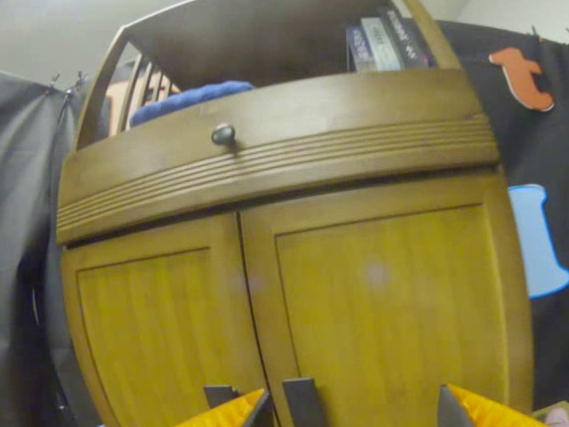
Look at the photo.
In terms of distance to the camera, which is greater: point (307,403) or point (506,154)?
Probably point (506,154).

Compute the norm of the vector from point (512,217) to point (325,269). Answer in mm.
Around 203 millimeters.

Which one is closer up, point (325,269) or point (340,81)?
Pretty sure it's point (325,269).

